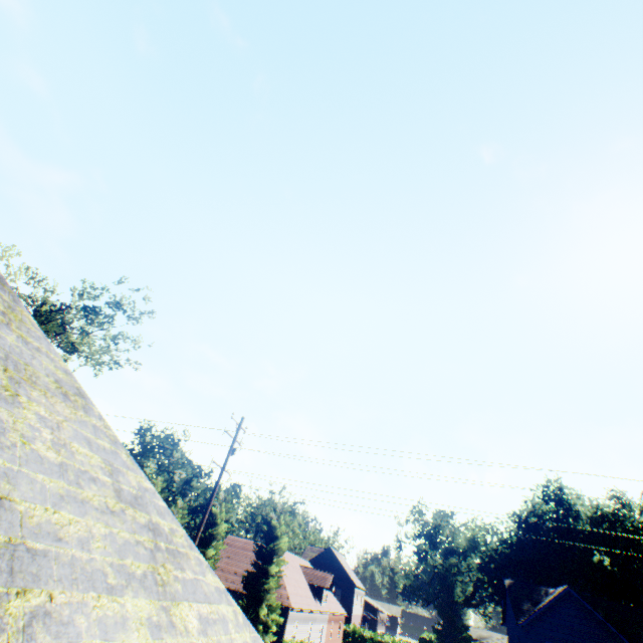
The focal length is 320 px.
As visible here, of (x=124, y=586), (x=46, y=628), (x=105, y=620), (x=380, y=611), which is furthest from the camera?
(x=380, y=611)

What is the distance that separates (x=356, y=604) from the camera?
5281 centimetres

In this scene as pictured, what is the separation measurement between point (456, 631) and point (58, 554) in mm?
94504

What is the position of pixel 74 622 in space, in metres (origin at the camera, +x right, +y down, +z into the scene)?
(-1.78, 2.18, 2.32)

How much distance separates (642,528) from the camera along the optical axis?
153 ft

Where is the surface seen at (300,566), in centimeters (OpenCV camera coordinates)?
(-257, 3053, 4012)

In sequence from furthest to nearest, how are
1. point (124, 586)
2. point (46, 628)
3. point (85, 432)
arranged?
point (85, 432), point (124, 586), point (46, 628)

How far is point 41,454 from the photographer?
3.17 meters

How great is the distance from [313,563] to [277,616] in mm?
34276

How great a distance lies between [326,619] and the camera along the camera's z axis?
123ft

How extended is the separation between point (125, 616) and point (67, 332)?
2624 cm

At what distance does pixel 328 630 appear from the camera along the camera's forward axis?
38.1 meters

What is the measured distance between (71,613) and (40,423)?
6.37ft

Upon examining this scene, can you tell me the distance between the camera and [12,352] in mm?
3898

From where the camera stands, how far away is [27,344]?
4328mm

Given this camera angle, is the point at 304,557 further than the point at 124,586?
Yes

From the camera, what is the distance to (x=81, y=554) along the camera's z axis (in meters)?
2.79

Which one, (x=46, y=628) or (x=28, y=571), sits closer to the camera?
(x=46, y=628)

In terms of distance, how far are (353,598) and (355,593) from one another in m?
0.91

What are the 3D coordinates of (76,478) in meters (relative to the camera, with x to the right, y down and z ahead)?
(-2.58, 1.66, 3.38)

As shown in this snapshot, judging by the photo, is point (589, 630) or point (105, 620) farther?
point (589, 630)

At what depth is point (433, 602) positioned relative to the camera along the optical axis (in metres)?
72.7

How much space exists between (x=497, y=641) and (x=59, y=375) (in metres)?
91.9
